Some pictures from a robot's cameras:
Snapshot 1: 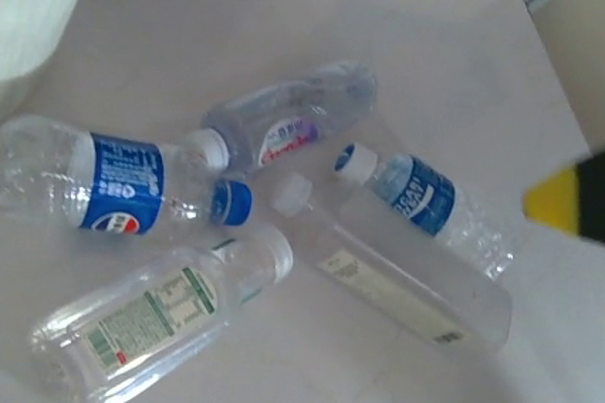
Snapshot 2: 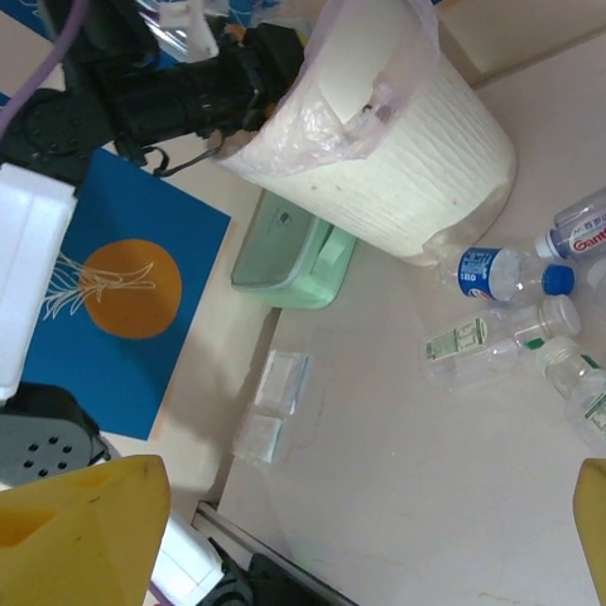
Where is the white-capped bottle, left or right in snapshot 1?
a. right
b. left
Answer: b
